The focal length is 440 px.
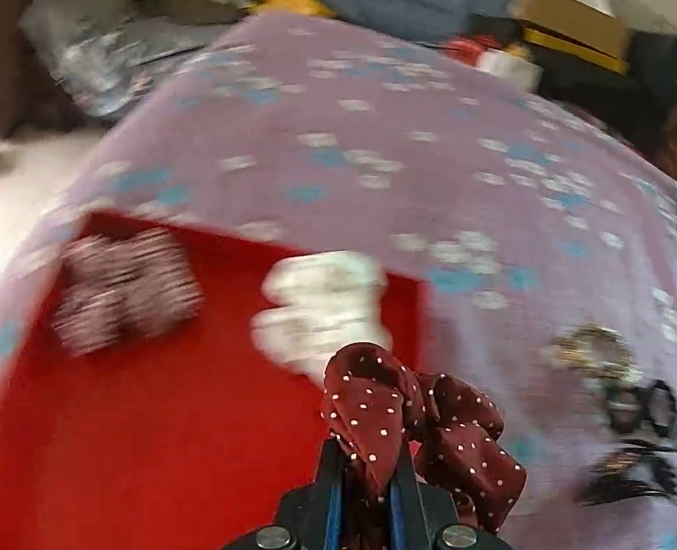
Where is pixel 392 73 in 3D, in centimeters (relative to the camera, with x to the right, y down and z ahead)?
(6.5, -26.3, 51.7)

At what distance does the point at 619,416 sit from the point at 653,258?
0.256 metres

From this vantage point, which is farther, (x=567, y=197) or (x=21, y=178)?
(x=21, y=178)

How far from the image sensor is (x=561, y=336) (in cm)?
32.4

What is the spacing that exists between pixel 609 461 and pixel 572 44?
1244mm

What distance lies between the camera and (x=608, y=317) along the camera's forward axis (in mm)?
353

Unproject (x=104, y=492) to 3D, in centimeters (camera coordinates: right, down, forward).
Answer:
(-12.8, 11.0, 18.6)

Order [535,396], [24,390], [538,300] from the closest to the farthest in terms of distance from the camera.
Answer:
[24,390] < [535,396] < [538,300]

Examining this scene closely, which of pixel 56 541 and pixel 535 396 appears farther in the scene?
pixel 535 396

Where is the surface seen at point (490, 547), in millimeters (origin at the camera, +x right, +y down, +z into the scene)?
(28, 50, 66)

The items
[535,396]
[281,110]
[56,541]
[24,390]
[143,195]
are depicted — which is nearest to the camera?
[56,541]

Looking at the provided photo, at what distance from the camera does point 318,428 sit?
23.7cm

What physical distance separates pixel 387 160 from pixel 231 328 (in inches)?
8.92

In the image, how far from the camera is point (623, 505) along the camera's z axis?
9.54 inches

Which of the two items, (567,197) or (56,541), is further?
(567,197)

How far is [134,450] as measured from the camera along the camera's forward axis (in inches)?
8.03

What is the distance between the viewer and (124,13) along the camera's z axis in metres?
1.202

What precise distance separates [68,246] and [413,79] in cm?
45.2

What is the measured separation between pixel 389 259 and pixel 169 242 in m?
0.160

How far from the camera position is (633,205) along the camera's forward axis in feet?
1.611

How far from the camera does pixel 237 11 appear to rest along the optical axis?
1.255 meters

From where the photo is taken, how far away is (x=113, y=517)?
7.07 inches

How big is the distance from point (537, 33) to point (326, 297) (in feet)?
4.155
